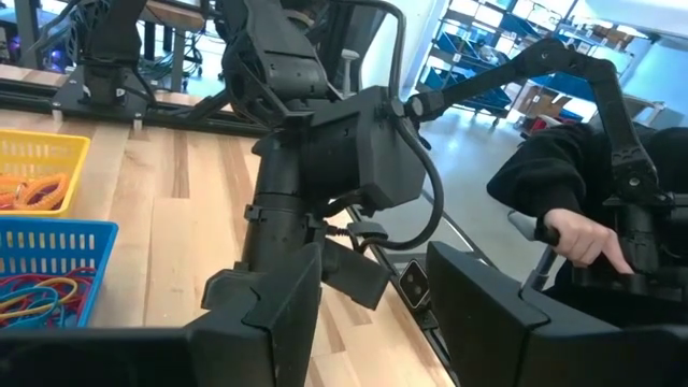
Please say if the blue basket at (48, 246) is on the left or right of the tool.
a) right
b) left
b
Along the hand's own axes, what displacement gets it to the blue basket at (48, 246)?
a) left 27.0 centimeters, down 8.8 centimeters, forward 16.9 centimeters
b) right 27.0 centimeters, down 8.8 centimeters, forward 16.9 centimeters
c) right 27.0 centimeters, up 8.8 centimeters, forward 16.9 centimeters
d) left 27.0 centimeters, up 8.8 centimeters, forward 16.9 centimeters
a
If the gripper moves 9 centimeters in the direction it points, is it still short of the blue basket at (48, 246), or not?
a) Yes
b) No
a
